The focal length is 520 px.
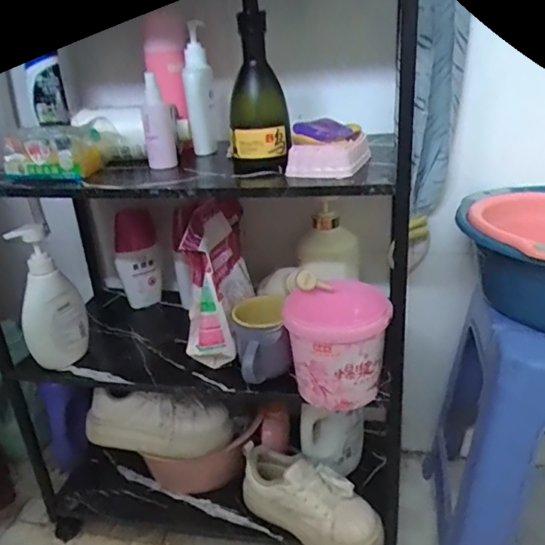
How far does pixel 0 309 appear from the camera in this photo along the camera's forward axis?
98.7 centimetres

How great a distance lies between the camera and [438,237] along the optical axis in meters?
0.88

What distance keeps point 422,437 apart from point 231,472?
1.349ft

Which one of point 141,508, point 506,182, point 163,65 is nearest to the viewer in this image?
point 163,65

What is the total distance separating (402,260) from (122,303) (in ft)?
1.92

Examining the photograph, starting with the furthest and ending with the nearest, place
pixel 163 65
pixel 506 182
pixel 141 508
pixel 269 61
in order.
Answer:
pixel 141 508, pixel 506 182, pixel 163 65, pixel 269 61

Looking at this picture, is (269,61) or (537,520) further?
(537,520)

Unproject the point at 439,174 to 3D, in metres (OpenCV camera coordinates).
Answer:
(0.260, -0.153, 0.806)

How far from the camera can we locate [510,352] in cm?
61.4

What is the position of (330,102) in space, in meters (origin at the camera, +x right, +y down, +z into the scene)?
(0.084, -0.247, 0.756)

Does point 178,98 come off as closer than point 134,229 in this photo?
Yes

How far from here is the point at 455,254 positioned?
89.7 centimetres

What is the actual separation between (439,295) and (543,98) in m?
0.36

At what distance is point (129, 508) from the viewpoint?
0.93 m

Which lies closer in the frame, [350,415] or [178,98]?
[178,98]

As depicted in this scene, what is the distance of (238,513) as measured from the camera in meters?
0.89

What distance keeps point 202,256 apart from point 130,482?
1.739ft

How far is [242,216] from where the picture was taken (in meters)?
0.93

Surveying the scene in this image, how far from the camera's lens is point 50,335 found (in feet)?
2.60

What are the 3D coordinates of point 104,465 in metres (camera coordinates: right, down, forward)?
(-0.327, 0.376, 1.010)

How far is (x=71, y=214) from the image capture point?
1050 millimetres

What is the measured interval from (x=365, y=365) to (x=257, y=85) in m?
0.38

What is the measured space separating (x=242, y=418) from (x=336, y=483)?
19.9 cm
